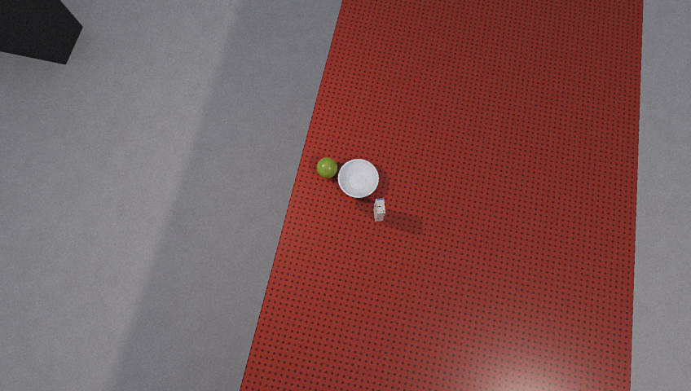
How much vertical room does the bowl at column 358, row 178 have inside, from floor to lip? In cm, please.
~2cm.

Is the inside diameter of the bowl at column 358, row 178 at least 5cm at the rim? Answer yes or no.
Yes.

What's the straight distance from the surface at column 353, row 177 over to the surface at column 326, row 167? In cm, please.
~7cm.

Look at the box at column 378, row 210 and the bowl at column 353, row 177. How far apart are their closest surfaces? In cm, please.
~2cm.

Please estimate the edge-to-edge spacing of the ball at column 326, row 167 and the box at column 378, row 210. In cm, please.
~10cm.

